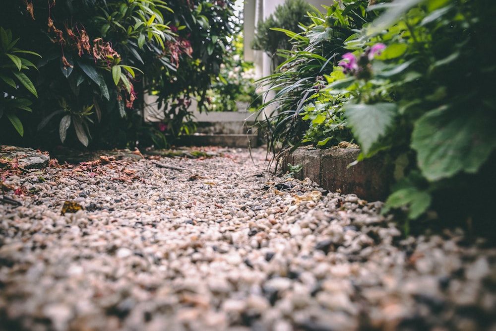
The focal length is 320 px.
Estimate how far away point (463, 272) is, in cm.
33.7
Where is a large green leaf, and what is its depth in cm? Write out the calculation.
Pixel: (369, 121)
Edge pixels: (353, 131), (397, 105)
Size in pixels = √((397 − 353)² + (131 − 105)²) = 51 px
Actual size ≈ 6.4 cm
Depth = focal length × actual size ÷ size in pixels = 320 × 6.4 ÷ 51 = 40.2 cm
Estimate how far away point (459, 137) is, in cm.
36.9
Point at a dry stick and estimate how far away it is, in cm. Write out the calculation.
Pixel: (167, 166)
Edge pixels: (150, 161), (186, 169)
Size in pixels = √((186 − 150)² + (169 − 161)²) = 37 px
Actual size ≈ 11.7 cm
Depth = focal length × actual size ÷ size in pixels = 320 × 11.7 ÷ 37 = 101.2 cm
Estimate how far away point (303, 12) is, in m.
1.292
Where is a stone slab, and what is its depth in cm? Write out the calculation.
Pixel: (341, 172)
Edge pixels: (286, 158), (389, 183)
Size in pixels = √((389 − 286)² + (183 − 158)²) = 106 px
Actual size ≈ 19.3 cm
Depth = focal length × actual size ÷ size in pixels = 320 × 19.3 ÷ 106 = 58.3 cm
